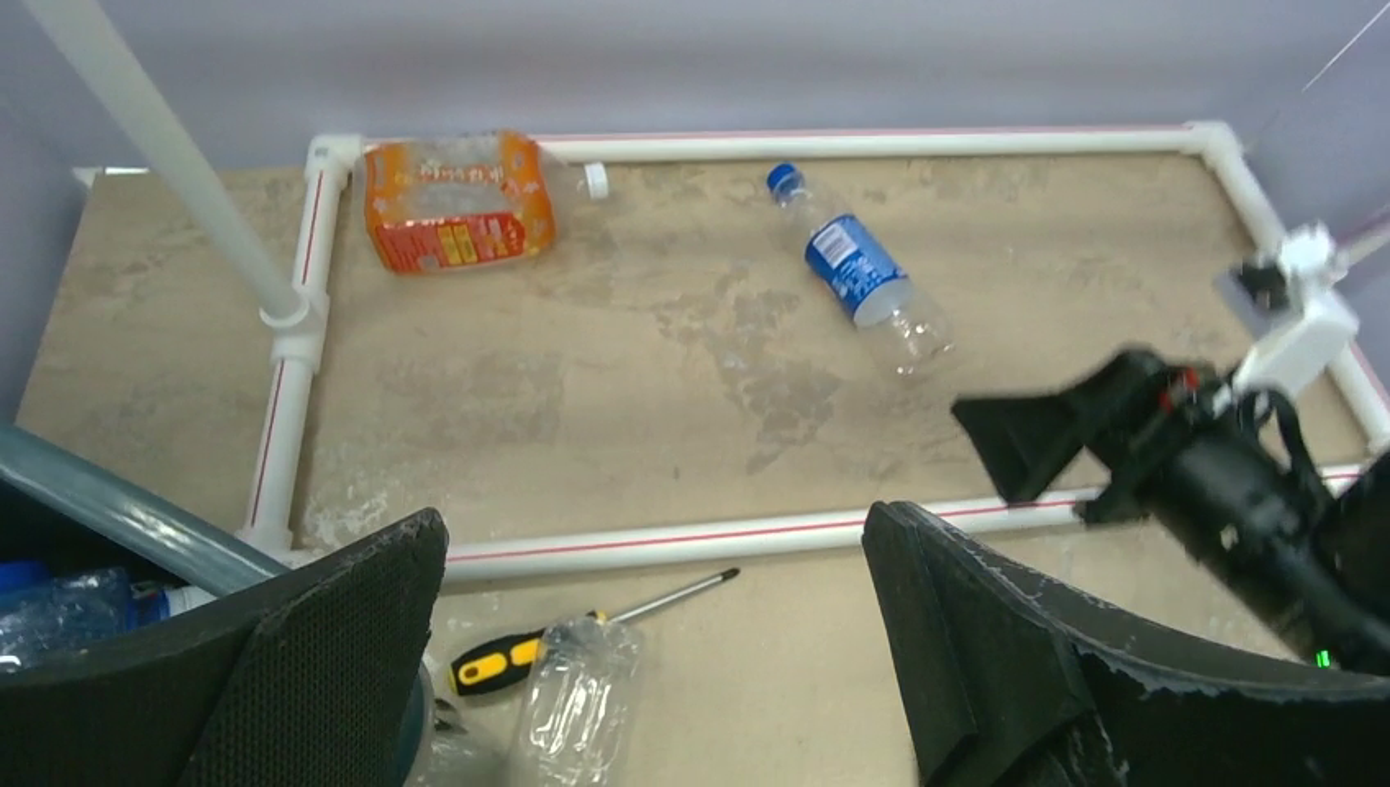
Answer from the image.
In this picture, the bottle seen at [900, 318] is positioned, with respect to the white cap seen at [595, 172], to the right.
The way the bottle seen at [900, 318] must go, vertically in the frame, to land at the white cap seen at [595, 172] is up.
